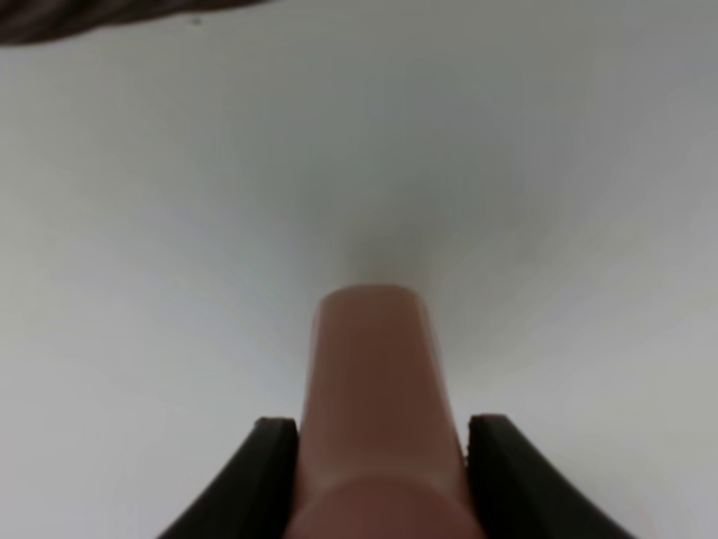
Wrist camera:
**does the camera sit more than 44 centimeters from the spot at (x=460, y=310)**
no

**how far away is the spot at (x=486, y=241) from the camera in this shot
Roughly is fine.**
approximately 20 centimeters

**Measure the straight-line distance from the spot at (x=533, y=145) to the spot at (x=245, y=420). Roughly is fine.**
approximately 13 centimeters

